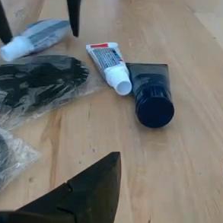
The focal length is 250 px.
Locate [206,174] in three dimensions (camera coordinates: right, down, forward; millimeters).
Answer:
(66, 44, 166)

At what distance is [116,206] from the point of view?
0.10 m

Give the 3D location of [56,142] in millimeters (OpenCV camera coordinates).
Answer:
(-41, 24, 194)

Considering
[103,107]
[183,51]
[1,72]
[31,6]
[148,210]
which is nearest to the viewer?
[148,210]

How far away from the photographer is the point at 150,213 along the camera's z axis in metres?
0.15

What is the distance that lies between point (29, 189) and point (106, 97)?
0.10 meters

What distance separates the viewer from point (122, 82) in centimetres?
22.1

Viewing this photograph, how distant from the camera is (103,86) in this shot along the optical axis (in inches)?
9.69

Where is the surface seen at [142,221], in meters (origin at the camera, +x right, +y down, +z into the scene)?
(0.019, 0.065, 0.144)

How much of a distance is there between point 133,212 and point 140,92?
0.305ft

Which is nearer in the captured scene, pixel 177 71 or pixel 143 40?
pixel 177 71

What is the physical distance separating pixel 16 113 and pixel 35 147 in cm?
4.1

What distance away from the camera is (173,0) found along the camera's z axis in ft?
1.44

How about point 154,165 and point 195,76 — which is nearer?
point 154,165

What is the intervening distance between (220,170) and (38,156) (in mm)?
130

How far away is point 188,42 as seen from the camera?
1.036 feet

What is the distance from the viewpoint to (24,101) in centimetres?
22.4

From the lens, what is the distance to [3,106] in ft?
0.73

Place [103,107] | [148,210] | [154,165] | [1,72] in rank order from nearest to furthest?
[148,210] → [154,165] → [103,107] → [1,72]

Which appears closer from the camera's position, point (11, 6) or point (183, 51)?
point (183, 51)

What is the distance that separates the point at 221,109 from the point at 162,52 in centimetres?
11.5

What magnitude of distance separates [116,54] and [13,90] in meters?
0.10

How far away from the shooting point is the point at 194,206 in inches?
5.84
